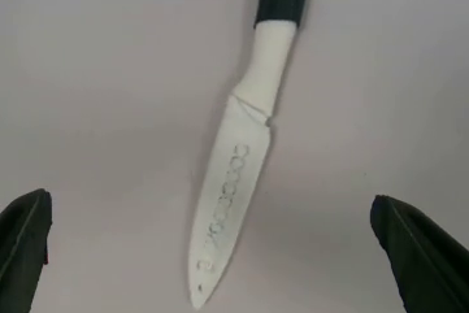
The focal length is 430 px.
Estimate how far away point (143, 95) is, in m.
0.252
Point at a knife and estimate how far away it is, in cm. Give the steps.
Pixel: (243, 137)
Opposite edges: (217, 135), (266, 150)
Apparent span = sqrt((266 - 217)^2 + (150 - 135)^2) = 51 px
Actual span: about 2.9 cm
Distance = focal length * actual span / apparent span = 430 * 2.9 / 51 = 24.5 cm
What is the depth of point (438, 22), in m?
0.233
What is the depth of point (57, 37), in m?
0.258
